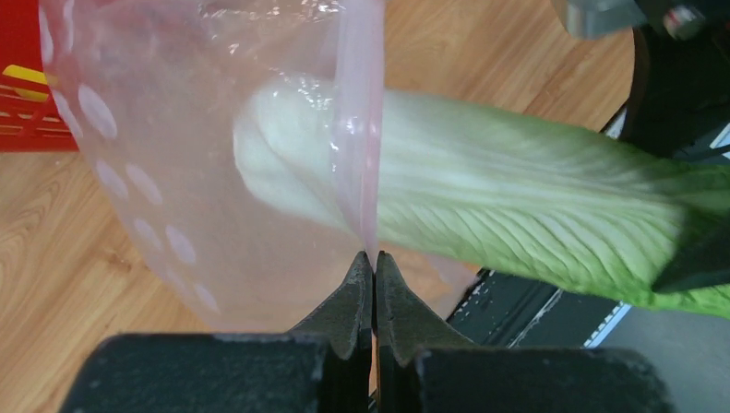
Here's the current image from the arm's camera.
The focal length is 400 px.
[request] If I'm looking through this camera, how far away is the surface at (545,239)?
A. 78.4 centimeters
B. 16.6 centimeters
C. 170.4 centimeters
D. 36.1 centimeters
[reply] B. 16.6 centimeters
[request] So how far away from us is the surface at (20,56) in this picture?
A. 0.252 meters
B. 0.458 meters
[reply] A. 0.252 meters
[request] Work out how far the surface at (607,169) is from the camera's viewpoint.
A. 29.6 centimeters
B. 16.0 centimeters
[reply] B. 16.0 centimeters
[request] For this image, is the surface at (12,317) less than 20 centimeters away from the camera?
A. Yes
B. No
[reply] B. No
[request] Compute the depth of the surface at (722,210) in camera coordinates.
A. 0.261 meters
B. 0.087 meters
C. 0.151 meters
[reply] C. 0.151 meters
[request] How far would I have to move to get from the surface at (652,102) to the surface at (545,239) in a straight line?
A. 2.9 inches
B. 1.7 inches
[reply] A. 2.9 inches
